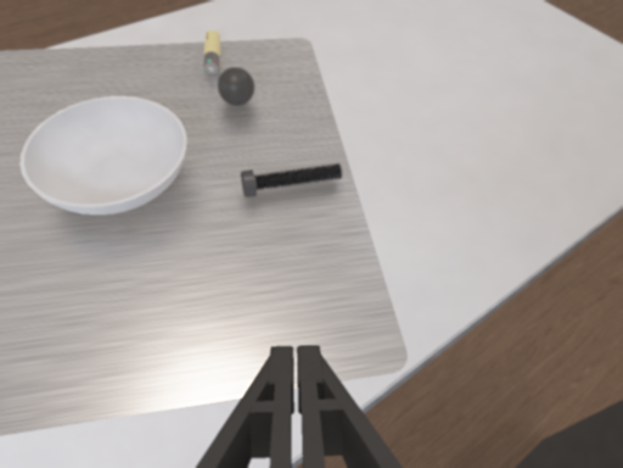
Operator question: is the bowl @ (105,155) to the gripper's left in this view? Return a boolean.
True
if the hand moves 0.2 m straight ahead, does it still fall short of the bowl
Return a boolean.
True
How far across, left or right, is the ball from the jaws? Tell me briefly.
Should be 0.056 m left.
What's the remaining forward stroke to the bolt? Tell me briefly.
0.314 m in the pointing direction.
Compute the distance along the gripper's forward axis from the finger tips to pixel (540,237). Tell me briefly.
0.291 m forward.
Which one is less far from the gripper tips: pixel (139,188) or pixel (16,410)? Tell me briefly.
Pixel (16,410) is closer.
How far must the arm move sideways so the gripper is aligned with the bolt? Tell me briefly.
0.004 m left, roughly.
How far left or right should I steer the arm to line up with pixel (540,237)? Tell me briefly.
That's 0.227 m right.
